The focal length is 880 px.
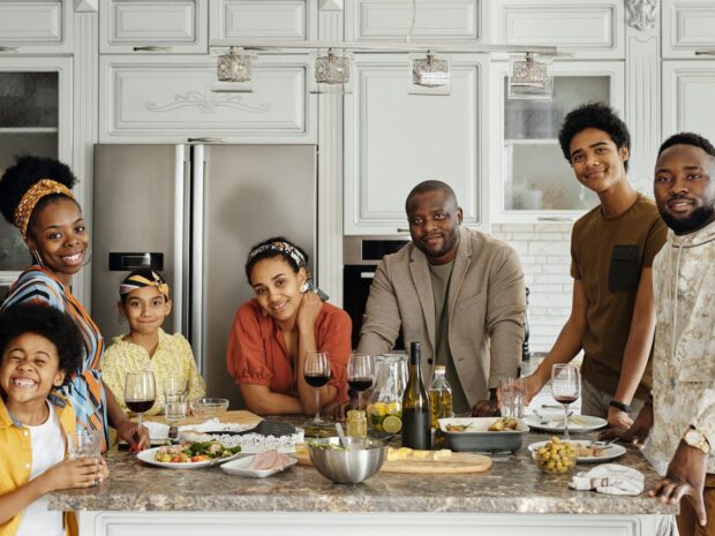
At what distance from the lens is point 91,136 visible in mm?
4165

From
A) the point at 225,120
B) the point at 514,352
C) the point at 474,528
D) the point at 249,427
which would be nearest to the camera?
the point at 474,528

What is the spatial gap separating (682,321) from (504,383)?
46 cm

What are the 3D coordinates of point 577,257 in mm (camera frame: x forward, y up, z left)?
(3049, 36, -759)

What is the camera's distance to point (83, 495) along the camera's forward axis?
1.78 m

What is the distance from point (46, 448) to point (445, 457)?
0.91m

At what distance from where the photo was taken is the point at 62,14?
4.18 m

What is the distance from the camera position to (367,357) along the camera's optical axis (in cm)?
232

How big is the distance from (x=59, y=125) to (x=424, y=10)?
1.80 meters

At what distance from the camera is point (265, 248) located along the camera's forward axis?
9.66ft

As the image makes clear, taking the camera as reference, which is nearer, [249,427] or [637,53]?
[249,427]

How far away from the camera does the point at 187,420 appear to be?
2.46 meters

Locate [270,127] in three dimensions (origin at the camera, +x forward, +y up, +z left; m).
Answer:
(4.14, 0.66, 0.41)

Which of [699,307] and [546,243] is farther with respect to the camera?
[546,243]

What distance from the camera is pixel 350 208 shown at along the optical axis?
4141 millimetres

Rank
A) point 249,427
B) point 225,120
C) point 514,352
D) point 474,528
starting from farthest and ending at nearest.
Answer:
point 225,120, point 514,352, point 249,427, point 474,528

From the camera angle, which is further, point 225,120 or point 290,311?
point 225,120

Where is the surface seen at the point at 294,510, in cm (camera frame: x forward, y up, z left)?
(178, -49, 13)

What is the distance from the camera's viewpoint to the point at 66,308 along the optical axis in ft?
7.40

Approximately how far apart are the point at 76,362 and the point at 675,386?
4.81 ft

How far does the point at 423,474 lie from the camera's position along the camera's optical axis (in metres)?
1.93

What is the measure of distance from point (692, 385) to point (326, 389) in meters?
1.12

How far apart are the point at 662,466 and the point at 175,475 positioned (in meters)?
1.31
